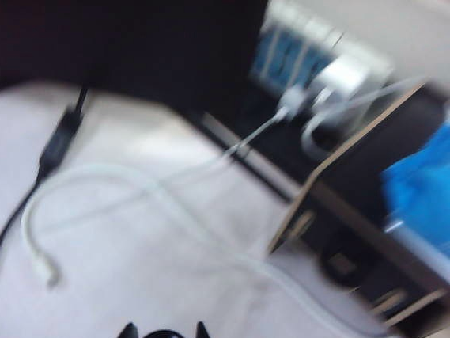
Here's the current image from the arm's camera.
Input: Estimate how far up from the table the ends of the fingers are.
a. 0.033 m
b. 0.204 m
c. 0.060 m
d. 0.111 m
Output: b.
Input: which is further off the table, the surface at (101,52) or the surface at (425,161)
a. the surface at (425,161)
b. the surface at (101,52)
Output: a.
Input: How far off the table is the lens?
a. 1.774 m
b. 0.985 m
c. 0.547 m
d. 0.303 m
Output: d.
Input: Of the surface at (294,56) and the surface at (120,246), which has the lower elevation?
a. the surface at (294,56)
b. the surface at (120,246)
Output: b.
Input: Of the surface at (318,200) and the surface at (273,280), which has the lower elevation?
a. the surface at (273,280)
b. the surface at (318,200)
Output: a.
